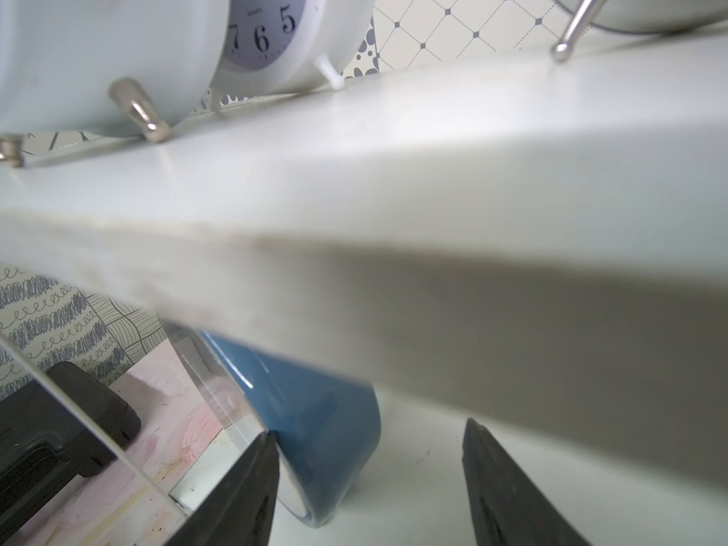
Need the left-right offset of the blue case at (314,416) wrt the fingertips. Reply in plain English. About 1.8 cm left, I think.
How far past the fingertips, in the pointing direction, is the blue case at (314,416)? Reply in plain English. It's 0.6 cm.
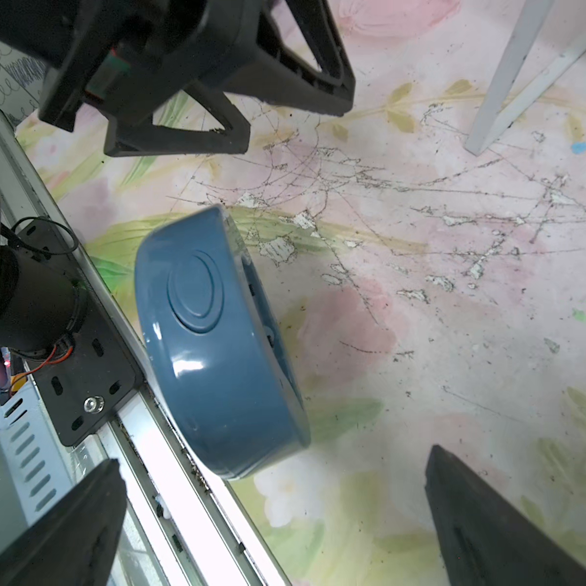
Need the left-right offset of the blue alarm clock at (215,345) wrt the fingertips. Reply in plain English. About 2.1 cm left, I think.
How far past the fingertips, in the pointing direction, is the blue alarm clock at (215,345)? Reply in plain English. It's 2.9 cm.
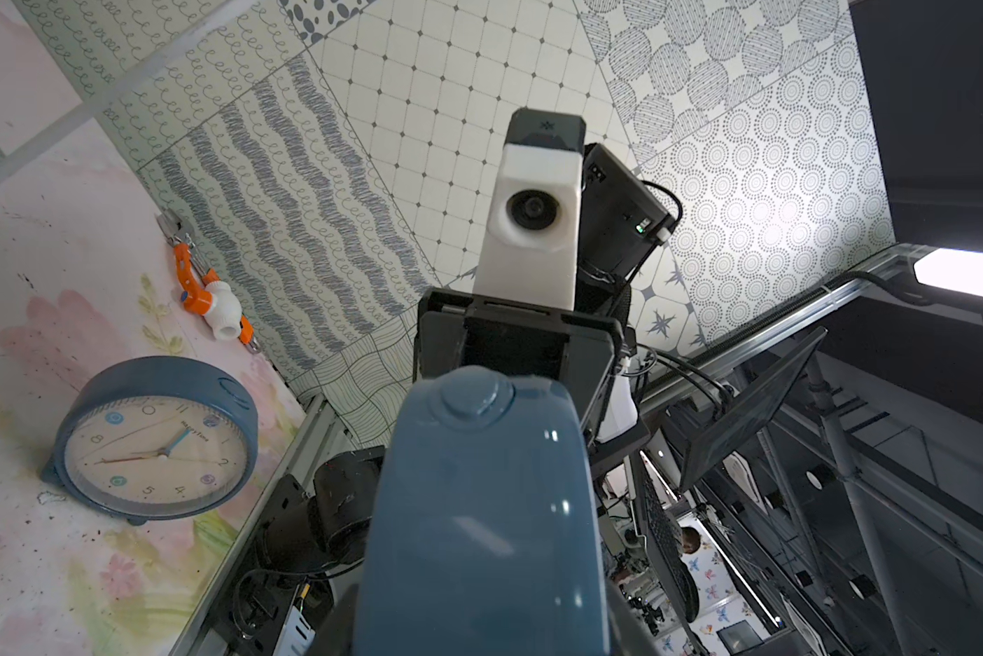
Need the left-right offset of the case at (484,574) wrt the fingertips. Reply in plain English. About 0.1 cm right, I think.
